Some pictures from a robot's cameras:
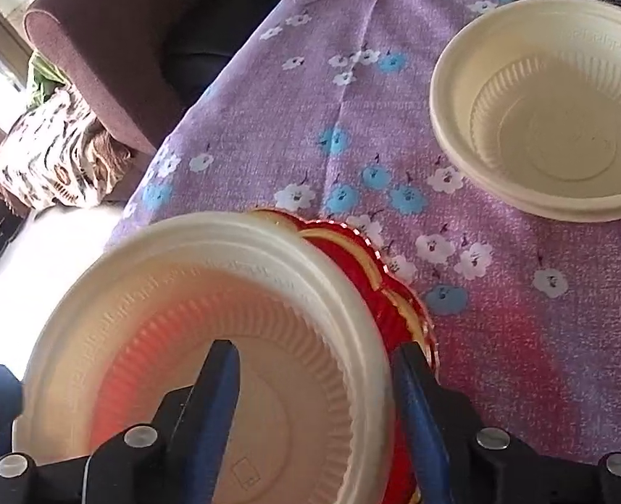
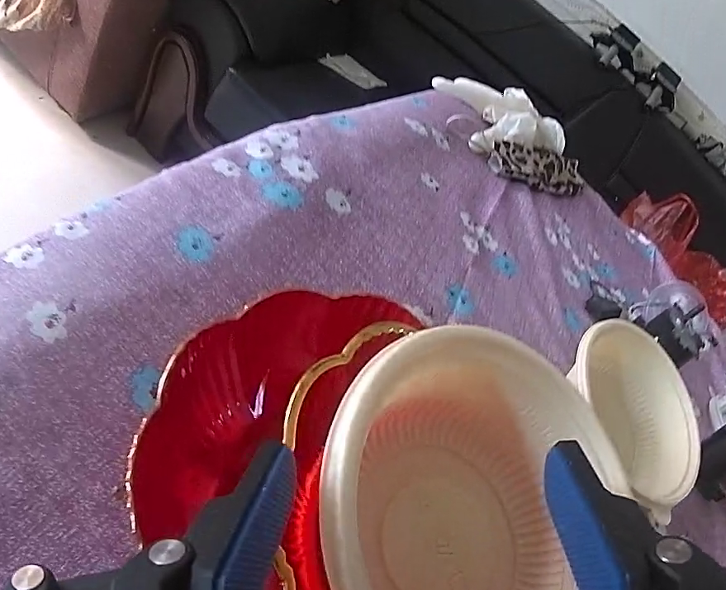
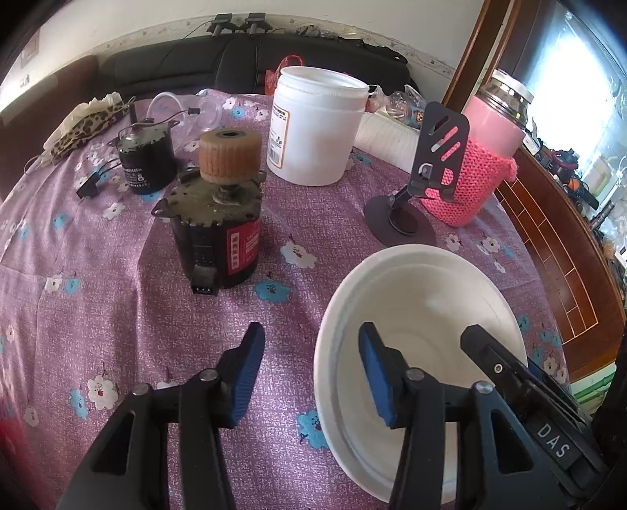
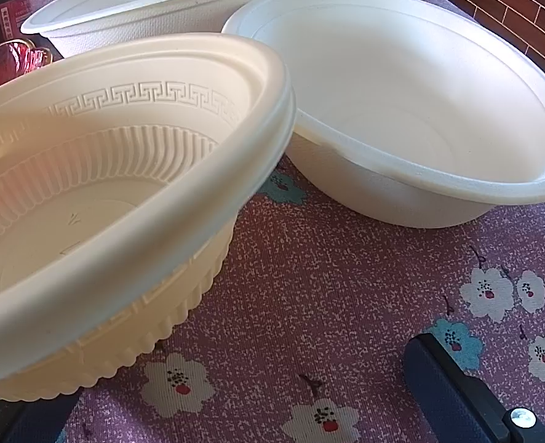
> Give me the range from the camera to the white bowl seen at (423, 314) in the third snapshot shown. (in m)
0.157 meters
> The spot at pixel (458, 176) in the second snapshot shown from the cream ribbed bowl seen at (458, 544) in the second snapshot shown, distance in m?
0.367 meters
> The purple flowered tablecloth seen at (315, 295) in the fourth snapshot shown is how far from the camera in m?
0.120 meters
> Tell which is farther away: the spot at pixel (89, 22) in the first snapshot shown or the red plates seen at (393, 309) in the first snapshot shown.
the spot at pixel (89, 22) in the first snapshot shown
